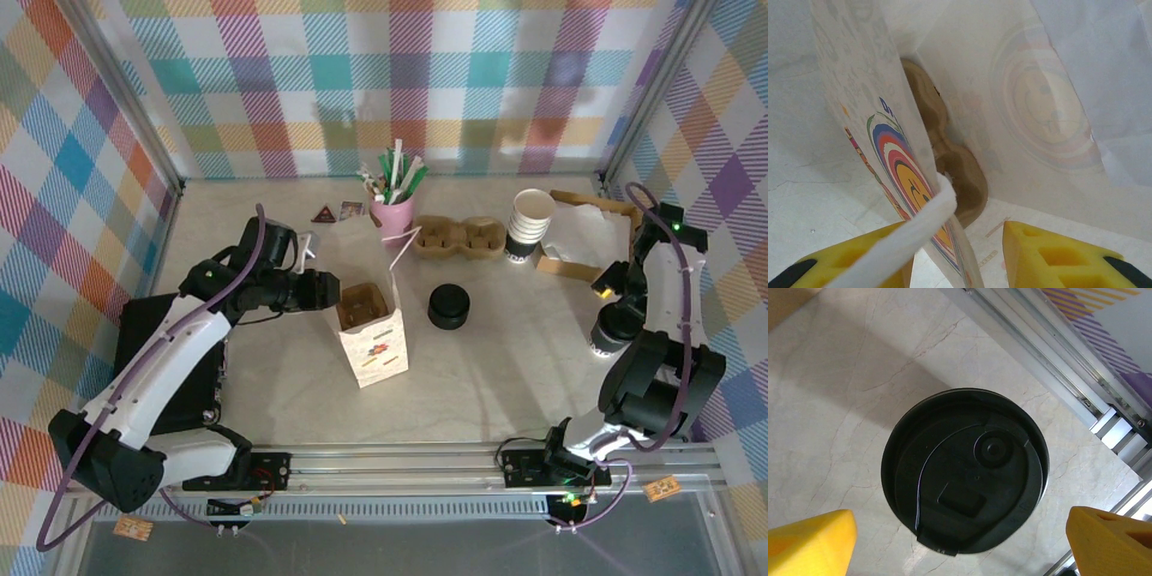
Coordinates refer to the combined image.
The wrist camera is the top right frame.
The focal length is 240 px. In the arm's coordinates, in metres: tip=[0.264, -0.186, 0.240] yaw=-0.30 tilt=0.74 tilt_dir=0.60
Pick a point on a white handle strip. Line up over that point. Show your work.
White handle strip: at (918, 231)
Spot straight below the gripper: (868, 190)
Error right in the picture ≈ -0.024 m (measured in the arm's xy plane; from this camera angle, the point appears right of the landing spot)
Error up in the picture ≈ 0.008 m (measured in the arm's xy plane; from this camera angle, the point appears below the landing spot)
Picture right, in the arm's axes = (cos(yaw), sin(yaw)) = (cos(-0.30), sin(-0.30)) = (0.955, -0.296)
Picture up, in the arm's axes = (-sin(yaw), cos(yaw)) = (0.296, 0.955)
Move = error right × picture right + error up × picture up = -0.024 × (0.955, -0.296) + 0.008 × (0.296, 0.955) = (-0.021, 0.015) m
Goal = tip + move = (0.264, -0.186) + (-0.021, 0.015) = (0.243, -0.171) m
Distance to move = √((-0.021)² + 0.015²) = 0.026 m
Lined up already (within 0.02 m)? 0.026 ≥ 0.02, so no
